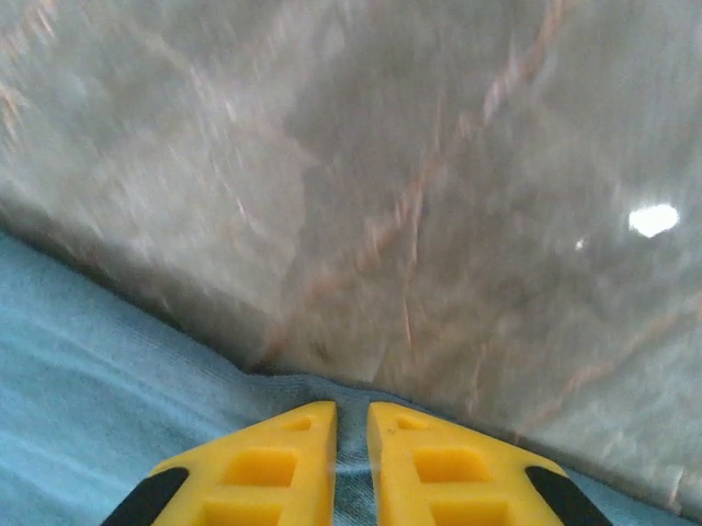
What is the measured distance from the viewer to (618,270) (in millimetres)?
69

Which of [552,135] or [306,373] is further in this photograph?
[306,373]

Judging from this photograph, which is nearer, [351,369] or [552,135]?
[552,135]

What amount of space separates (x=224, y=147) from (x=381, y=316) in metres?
0.041

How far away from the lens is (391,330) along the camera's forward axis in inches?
3.20

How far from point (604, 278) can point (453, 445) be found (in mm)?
37

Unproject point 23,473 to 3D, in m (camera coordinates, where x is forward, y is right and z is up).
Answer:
(0.117, -0.091, -0.059)

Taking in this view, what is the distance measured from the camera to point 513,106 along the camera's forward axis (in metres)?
0.062

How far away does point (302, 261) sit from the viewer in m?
0.078

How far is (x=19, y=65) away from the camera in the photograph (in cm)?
7.1

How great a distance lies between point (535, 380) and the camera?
0.265 feet

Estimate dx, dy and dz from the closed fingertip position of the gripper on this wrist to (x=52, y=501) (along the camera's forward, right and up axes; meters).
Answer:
(0.029, -0.087, -0.034)

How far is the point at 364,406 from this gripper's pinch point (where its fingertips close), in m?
0.007

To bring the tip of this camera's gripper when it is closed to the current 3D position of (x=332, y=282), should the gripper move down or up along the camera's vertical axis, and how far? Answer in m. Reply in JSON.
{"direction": "up", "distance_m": 0.031}

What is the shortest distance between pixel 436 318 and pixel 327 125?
0.127ft

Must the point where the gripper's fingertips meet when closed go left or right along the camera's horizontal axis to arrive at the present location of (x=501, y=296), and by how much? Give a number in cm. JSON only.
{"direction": "right", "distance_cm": 2.5}

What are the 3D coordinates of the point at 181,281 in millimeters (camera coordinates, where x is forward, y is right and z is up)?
(84, -34, -4)

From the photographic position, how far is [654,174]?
0.063 metres

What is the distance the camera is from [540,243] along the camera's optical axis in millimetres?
70

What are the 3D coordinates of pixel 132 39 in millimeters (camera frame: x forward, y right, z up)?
(67, -35, 34)

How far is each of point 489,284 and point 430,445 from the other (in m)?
0.029

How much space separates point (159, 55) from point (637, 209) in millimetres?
78

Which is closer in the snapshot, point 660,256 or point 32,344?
point 660,256

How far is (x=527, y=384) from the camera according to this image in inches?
3.20
